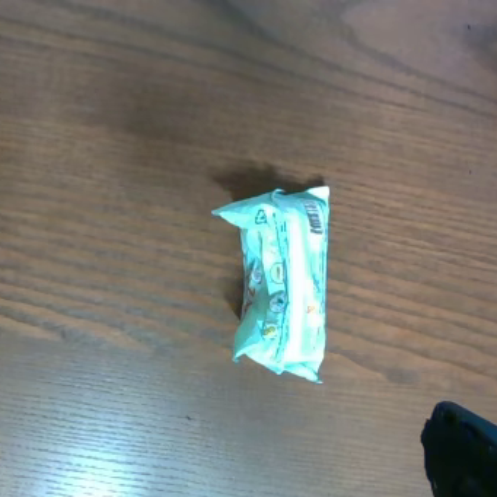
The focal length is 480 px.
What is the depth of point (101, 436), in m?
0.309
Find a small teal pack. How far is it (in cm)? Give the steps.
Location: (280, 219)
Endpoints: (271, 193), (271, 369)
Apparent size = 369 - 193 = 176 px
True size ~ 10.7 cm
Distance = focal length * true size / apparent size = 480 * 10.7 / 176 = 29.2 cm
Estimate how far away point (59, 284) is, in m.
0.313
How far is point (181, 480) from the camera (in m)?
0.310
